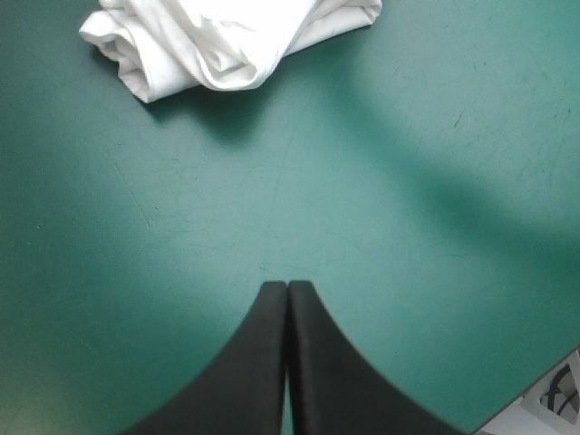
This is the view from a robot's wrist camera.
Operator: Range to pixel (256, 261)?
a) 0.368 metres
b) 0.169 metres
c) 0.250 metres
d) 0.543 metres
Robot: a
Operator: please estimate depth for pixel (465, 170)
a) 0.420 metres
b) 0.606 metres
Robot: a
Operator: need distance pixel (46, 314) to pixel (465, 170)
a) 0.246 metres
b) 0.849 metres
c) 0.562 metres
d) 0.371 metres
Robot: d
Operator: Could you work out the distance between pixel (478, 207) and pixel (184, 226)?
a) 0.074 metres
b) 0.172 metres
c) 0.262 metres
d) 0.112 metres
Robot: c
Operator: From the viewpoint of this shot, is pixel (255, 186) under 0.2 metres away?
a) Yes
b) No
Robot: b
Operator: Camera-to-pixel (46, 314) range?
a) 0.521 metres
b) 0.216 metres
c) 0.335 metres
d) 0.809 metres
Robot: c
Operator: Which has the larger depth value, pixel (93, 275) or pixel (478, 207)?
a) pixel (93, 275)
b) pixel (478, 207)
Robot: b
